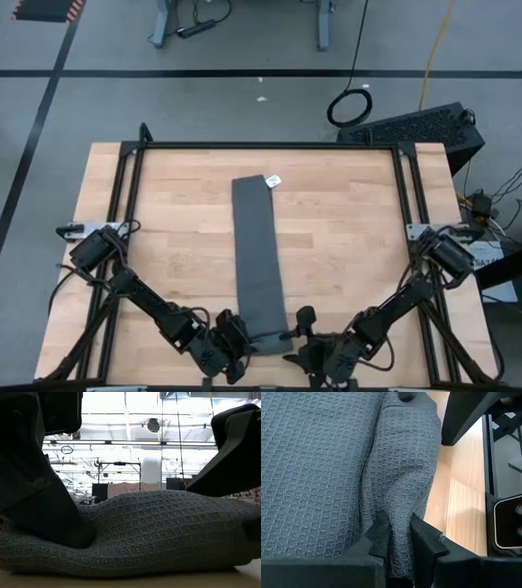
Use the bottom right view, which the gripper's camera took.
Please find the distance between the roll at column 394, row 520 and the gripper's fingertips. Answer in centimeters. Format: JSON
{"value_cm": 1.8}
